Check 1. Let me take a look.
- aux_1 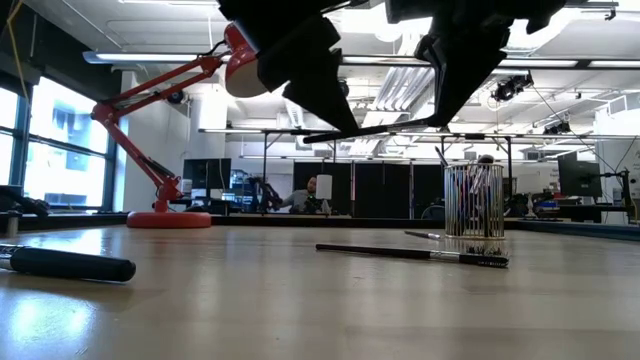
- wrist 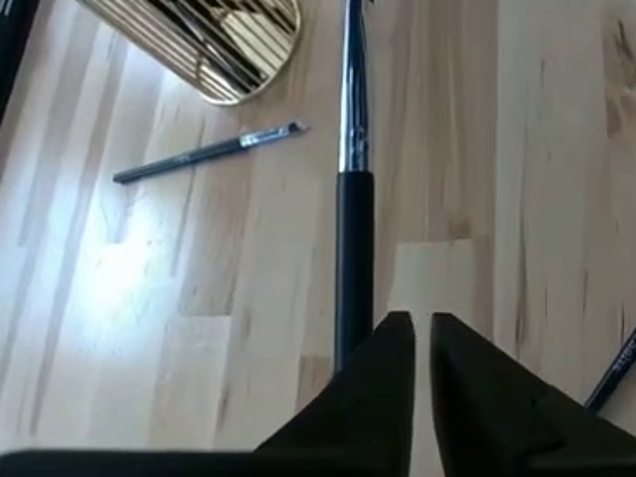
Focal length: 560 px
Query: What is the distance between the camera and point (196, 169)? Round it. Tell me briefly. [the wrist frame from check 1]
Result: Depth: 13 inches.
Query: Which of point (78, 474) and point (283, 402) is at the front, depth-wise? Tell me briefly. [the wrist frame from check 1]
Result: Point (78, 474) is closest.
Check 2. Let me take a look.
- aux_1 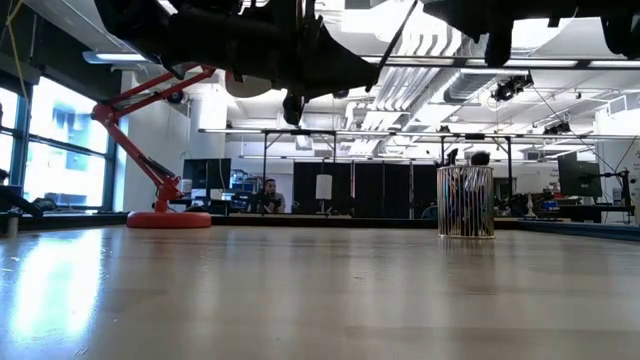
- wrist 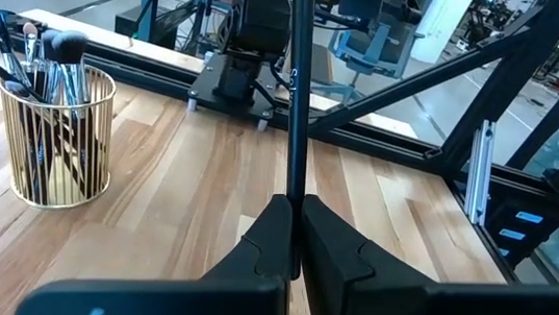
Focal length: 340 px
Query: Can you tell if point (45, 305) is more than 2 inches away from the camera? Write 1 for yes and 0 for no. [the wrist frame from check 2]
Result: 0
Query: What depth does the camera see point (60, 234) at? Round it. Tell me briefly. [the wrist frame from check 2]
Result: Maybe 10 inches.
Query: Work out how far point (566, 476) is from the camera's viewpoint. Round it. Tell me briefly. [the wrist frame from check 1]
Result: Roughly 2 inches.
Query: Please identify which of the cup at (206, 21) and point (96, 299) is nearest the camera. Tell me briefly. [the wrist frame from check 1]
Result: The cup at (206, 21), by the look of it.
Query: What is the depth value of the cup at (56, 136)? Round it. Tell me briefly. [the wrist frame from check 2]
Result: It's 10 inches away.
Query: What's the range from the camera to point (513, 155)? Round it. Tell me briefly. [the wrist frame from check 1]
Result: I'd say 9 inches.
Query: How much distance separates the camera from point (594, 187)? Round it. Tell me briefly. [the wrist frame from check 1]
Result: Point (594, 187) sits about 8 inches away.
